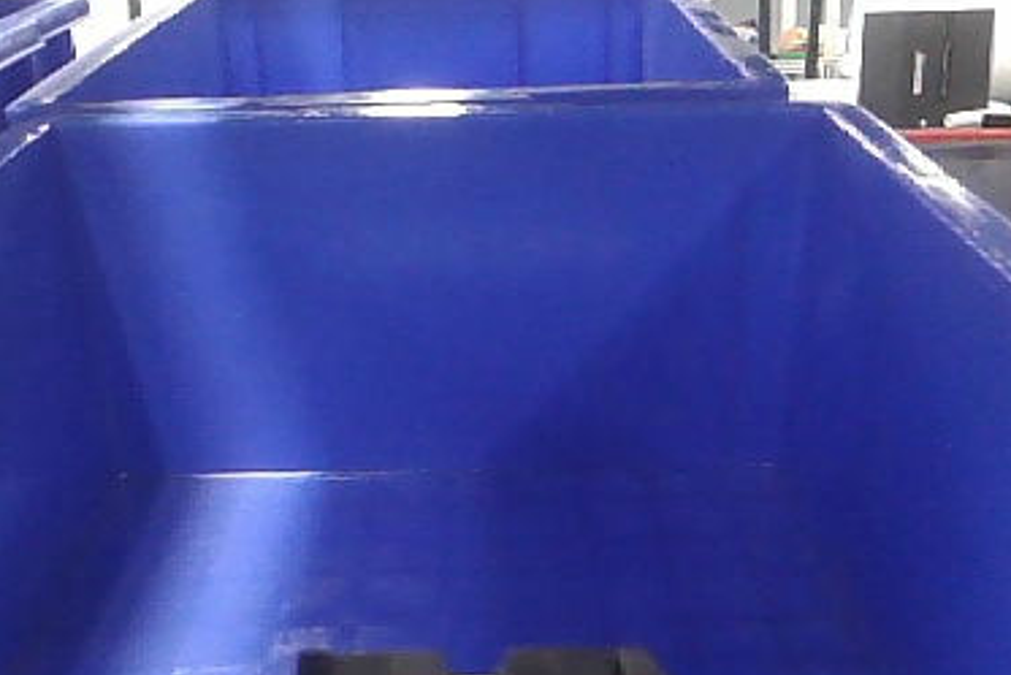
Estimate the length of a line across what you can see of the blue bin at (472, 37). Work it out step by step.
Real span ≈ 33.2 cm
Edges: (102, 48), (733, 30)
Span in pixels = √((733 - 102)² + (48 - 30)²) = 631 px
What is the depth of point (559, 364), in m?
0.600
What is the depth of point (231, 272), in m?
0.583
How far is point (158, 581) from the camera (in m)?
0.529
